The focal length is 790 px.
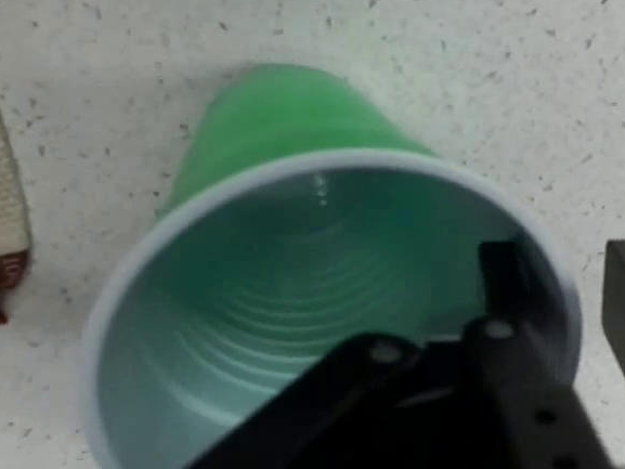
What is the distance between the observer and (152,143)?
262mm

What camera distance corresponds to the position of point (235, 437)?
0.345 feet

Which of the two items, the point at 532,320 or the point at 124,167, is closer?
the point at 532,320

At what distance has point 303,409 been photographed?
0.11 metres

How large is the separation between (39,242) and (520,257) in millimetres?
181

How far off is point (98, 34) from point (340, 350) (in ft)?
0.54

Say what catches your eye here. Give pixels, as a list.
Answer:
- green cup (284,114)

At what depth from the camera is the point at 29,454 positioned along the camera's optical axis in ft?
1.05

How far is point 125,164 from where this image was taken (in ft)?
0.87

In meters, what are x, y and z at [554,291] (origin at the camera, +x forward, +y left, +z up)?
(0.143, -0.045, -0.011)

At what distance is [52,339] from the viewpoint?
29.7cm

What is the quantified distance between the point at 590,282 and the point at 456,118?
77 mm

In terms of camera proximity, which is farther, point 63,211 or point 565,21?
point 63,211

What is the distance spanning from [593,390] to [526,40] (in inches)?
5.34

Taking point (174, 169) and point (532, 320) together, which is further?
point (174, 169)

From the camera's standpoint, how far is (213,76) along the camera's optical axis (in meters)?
0.25

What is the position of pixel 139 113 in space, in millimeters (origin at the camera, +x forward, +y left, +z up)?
(258, 53, 38)

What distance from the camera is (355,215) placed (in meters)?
0.25
